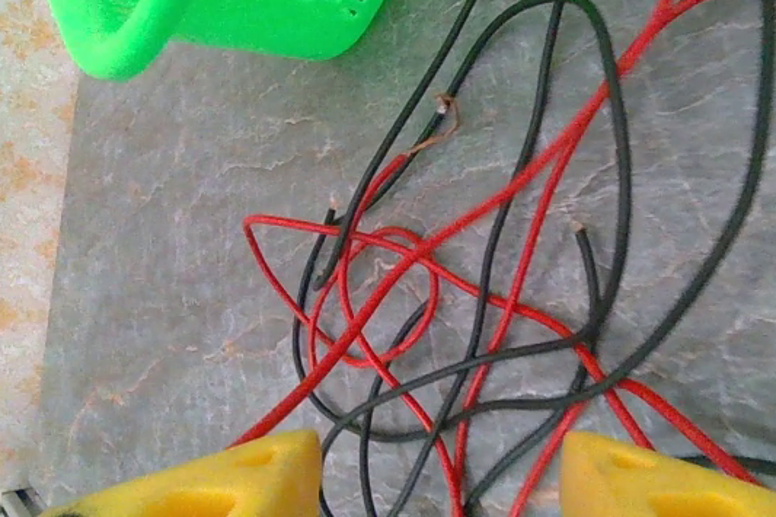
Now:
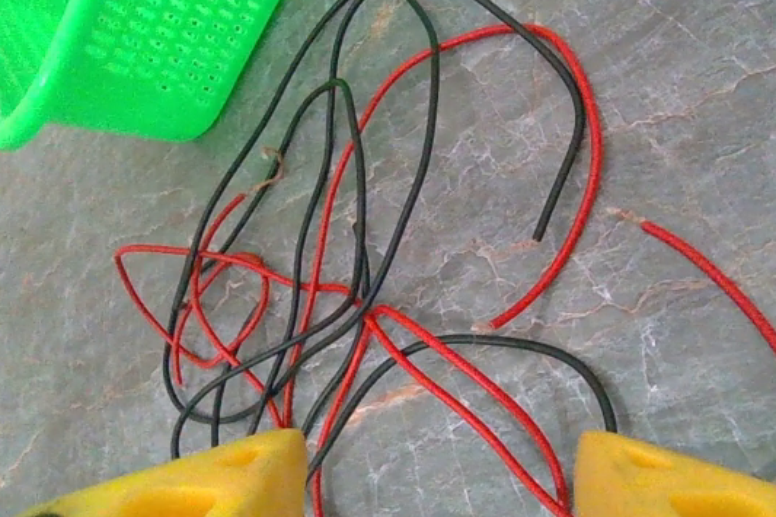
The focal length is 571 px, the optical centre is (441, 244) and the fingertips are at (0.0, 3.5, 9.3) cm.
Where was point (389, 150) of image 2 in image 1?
[646, 128]
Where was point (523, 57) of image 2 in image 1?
out of view
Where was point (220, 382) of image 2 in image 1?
[374, 397]
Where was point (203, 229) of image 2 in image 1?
[357, 204]
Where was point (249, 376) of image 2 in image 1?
[408, 396]
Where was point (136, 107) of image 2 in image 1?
[268, 18]
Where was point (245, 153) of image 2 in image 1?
[415, 101]
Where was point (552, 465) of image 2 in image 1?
out of view
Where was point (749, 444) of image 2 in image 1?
out of view
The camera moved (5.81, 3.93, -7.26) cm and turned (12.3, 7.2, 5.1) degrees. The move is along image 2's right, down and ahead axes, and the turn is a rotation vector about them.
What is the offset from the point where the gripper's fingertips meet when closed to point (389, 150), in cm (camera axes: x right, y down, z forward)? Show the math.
Same point in image 1: (646, 128)
Lens distortion: small
Without the rotation = (646, 128) rotated by (-12.3, -7.2, -5.1) degrees = (559, 240)
Shift in x = 559 - 389 = 170 px
Pixels from centre = 559 - 441 = 118 px
Depth = (focal length * move right - pixels from centre * move ahead) / shift = (571 * 5.81 - 118 * (-7.26)) / 170 = (3317.51 - (-856.68)) / 170 = 4174.19 / 170 = 24.6 cm
Right of the camera = (x - centre x) * depth / focal length = (389 - 441) * 24.6 / 571 = -2.2 cm
Down from the camera = (y - centre y) * depth / focal length = (150 - 244) * 24.6 / 571 = -4.0 cm
From the fingertips = (right, down, depth) - fingertips = (-2.2, -4.0, 24.6) - (0.0, 3.5, 9.3) = (-2.2, -7.5, 15.3) cm
Between the fingers? no
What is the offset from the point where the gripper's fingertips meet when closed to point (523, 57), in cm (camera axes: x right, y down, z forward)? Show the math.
Same point in image 1: out of view, so can't triangulate
Estimated depth ≈ 21.5 cm
Right of the camera = (x - centre x) * depth / focal length = (523 - 441) * 21.5 / 571 = 3.1 cm
Down from the camera = (y - centre y) * depth / focal length = (57 - 244) * 21.5 / 571 = -7.0 cm
From the fingertips = (right, down, depth) - fingertips = (3.1, -7.0, 21.5) - (0.0, 3.5, 9.3) = (3.1, -10.5, 12.2) cm
Between the fingers? no
